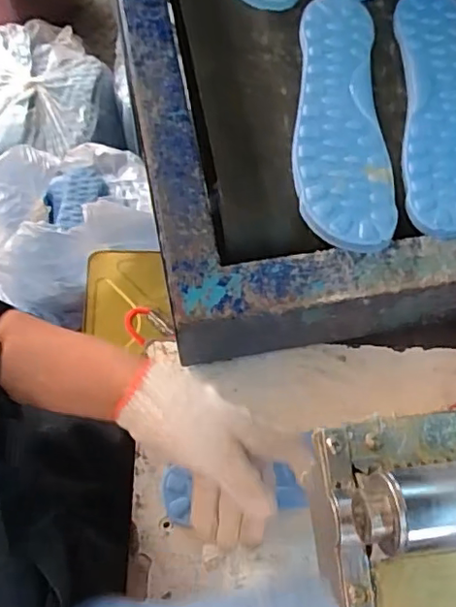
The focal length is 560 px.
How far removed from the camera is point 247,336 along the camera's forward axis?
472 millimetres

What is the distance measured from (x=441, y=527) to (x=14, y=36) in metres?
1.195

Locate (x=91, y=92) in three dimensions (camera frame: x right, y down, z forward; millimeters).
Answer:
(-256, -379, 1133)

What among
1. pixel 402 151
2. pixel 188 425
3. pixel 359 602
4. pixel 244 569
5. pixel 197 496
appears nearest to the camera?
pixel 359 602

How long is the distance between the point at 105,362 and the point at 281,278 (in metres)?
0.154

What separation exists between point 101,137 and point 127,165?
104 mm

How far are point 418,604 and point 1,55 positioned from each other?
46.67 inches

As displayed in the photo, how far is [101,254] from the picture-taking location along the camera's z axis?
85.2 cm

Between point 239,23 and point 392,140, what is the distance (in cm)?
17.1

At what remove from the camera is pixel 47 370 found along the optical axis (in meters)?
0.367

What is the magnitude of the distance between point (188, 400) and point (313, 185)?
0.215 metres

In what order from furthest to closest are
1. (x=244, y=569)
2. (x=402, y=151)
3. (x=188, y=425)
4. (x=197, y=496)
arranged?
(x=402, y=151)
(x=244, y=569)
(x=197, y=496)
(x=188, y=425)

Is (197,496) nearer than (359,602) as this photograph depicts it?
No

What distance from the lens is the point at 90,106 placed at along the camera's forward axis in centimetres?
112.8

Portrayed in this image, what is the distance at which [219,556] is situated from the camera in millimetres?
454

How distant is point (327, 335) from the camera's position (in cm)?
51.0

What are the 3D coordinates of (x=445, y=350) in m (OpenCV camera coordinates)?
(0.211, 0.049, 0.544)

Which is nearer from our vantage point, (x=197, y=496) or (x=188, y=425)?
(x=188, y=425)

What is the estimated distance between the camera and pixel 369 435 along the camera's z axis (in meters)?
0.297

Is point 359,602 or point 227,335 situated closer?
point 359,602

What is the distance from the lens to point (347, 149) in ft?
1.609

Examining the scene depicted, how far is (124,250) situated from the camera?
0.871 metres

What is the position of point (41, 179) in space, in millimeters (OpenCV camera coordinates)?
(-278, -174, 875)
